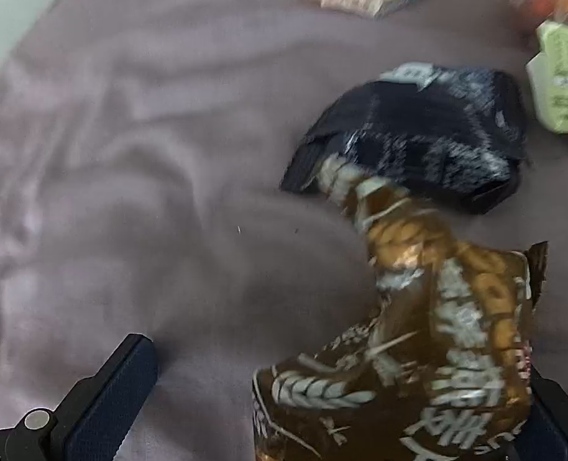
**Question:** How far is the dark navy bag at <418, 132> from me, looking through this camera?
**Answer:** Approx. 4.0 inches

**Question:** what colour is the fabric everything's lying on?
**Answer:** The fabric is a dull greyish purple.

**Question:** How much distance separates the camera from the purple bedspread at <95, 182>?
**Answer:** Approx. 5.7 inches

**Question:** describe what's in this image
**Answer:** A crumpled brown printed packet sits in front of a dark navy packet on wrinkled greyish-purple cloth, with dark gripper parts at the bottom and bits of other items along the top and right edges.

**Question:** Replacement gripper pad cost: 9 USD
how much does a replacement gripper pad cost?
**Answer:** A replacement gripper pad costs 9 USD.

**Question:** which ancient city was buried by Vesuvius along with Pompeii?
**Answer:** Herculaneum

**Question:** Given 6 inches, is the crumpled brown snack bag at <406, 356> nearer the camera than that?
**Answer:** Yes

